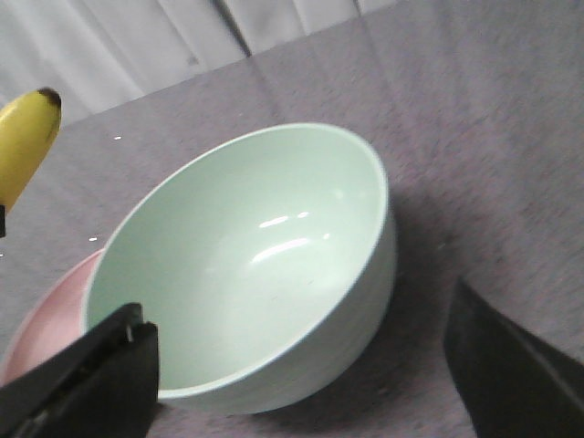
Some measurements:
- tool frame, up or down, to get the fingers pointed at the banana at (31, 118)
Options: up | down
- up
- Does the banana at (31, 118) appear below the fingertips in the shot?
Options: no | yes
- no
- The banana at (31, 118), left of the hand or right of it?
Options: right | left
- left
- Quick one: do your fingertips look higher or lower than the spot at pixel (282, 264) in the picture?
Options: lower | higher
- lower
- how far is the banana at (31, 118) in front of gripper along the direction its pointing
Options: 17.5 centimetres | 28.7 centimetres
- 17.5 centimetres
